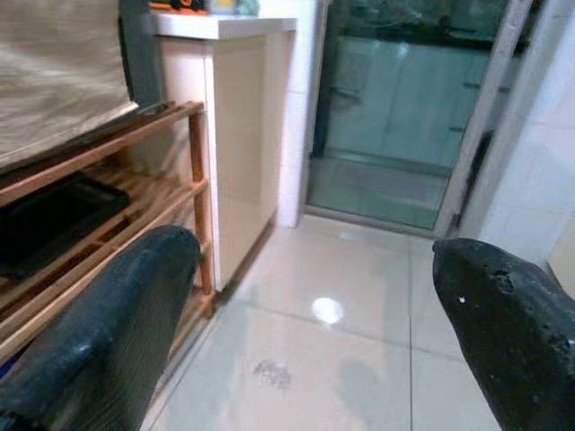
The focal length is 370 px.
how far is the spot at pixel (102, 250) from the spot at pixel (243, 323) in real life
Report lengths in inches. 19.7 inches.
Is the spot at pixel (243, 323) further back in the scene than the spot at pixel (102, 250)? Yes.
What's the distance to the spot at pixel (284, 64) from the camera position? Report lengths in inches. 42.6 inches.
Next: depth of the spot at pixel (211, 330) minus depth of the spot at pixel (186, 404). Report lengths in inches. 6.1 inches.
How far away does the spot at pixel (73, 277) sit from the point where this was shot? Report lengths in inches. 22.1 inches.
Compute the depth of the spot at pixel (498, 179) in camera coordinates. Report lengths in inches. 43.1 inches.
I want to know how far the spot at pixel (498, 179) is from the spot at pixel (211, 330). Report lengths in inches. 37.4 inches.
